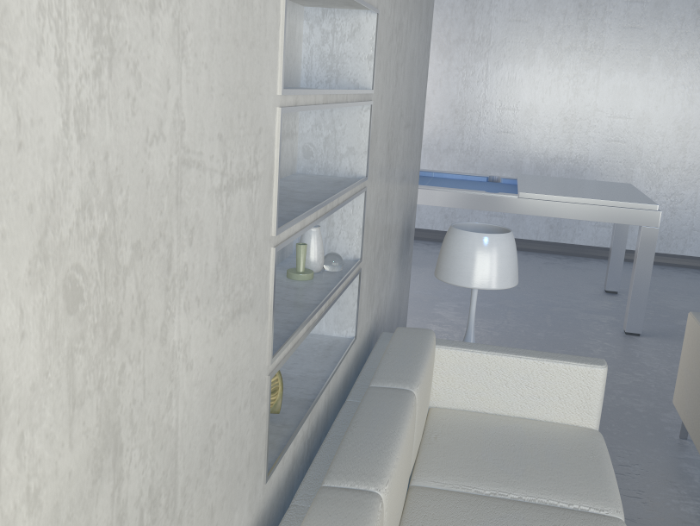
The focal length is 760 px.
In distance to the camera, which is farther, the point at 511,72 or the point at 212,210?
the point at 511,72

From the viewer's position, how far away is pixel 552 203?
4.81m

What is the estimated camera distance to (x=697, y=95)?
6698 millimetres

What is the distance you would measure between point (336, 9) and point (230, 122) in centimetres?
120

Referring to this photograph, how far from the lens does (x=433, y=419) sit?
2.59 meters

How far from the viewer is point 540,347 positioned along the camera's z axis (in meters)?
4.56

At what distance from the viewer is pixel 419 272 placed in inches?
243

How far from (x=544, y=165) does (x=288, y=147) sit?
5303 millimetres

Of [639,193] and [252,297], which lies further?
[639,193]

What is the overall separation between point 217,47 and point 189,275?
0.31 metres

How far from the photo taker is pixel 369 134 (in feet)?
7.38

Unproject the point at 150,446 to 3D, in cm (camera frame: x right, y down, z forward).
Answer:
(-25, 23, 96)

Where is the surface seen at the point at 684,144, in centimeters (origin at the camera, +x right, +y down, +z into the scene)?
(300, -106, 681)

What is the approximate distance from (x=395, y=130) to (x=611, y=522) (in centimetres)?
150

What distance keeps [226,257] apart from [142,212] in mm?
295

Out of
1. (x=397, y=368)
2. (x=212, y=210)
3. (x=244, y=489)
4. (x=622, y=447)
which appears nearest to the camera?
(x=212, y=210)

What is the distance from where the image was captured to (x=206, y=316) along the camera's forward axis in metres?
1.11

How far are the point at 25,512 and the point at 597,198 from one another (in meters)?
4.54

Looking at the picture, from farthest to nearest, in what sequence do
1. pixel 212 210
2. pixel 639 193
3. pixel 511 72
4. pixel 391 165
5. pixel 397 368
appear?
pixel 511 72, pixel 639 193, pixel 391 165, pixel 397 368, pixel 212 210

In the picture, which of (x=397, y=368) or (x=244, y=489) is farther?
(x=397, y=368)

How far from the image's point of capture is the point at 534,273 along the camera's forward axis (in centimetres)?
640

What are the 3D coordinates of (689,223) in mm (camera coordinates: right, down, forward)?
(3112, -359, 6943)

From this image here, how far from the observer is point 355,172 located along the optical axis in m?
2.28
